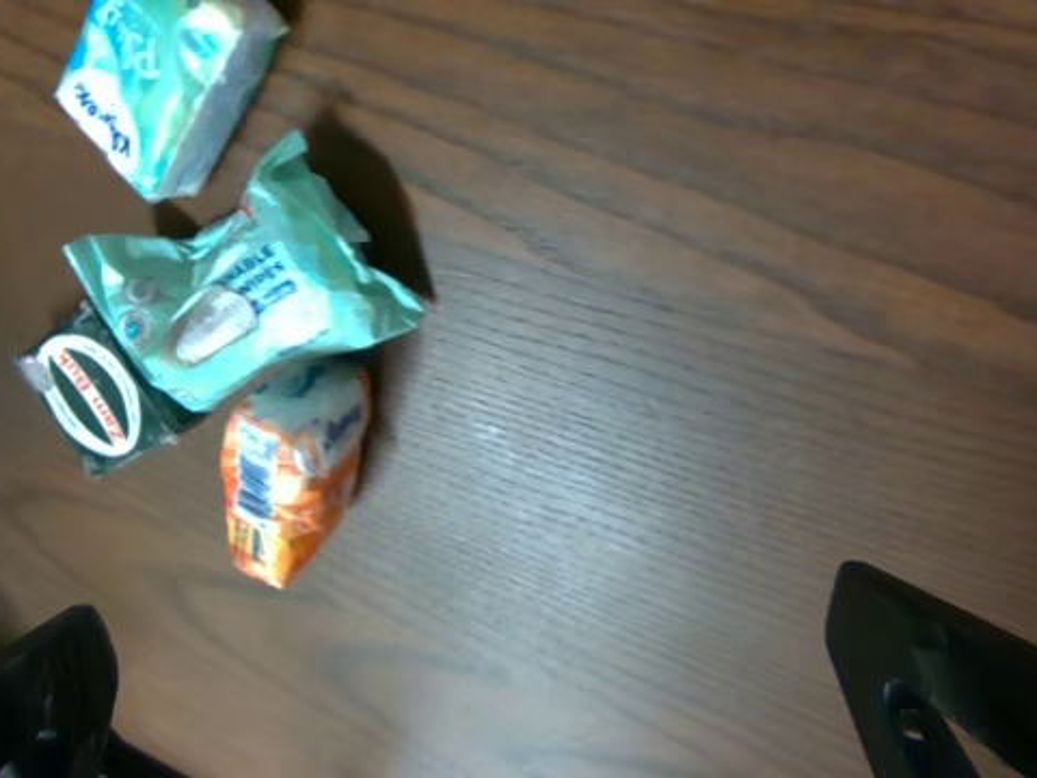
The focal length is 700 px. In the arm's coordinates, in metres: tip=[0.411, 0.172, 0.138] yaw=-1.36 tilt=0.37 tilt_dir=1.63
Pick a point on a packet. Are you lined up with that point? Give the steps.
Packet: at (173, 55)
Going straight down, the gripper lands at: (616, 337)
Error right in the image ~ -0.129 m
Error up in the image ~ 0.083 m
Image right, in the arm's axes = (cos(yaw), sin(yaw)) = (cos(-1.36), sin(-1.36)) = (0.209, -0.978)
Image up, in the arm's axes = (-sin(yaw), cos(yaw)) = (0.978, 0.209)
Move = error right * image right + error up * image up = -0.129 * (0.209, -0.978) + 0.083 * (0.978, 0.209) = (0.054, 0.144) m
Goal = tip + move = (0.411, 0.172) + (0.054, 0.144) = (0.465, 0.316) m
Length of the move = sqrt(0.054**2 + 0.144**2) = 0.154 m
Lined up (within 0.02 m)? 0.154 >= 0.02, so no
